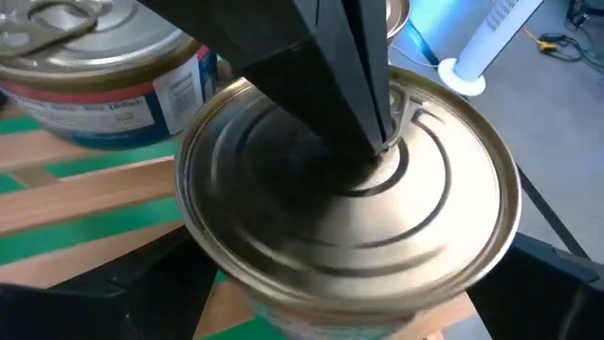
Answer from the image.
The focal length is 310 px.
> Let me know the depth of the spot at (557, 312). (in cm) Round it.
approximately 6 cm
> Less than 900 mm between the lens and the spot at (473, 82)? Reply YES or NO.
NO
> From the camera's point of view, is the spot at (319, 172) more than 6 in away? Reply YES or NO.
NO
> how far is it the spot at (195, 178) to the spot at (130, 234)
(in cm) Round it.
approximately 5 cm
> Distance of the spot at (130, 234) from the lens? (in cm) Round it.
approximately 11 cm
